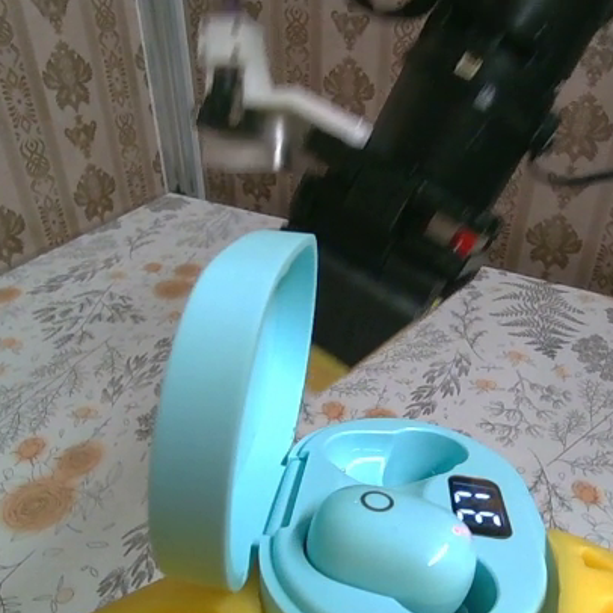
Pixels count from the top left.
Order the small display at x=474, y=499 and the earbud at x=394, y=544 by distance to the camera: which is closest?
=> the earbud
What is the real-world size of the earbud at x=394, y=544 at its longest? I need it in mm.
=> 20 mm
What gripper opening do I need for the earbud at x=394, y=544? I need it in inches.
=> 0.5 in
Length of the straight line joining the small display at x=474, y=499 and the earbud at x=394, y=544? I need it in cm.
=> 2.5 cm
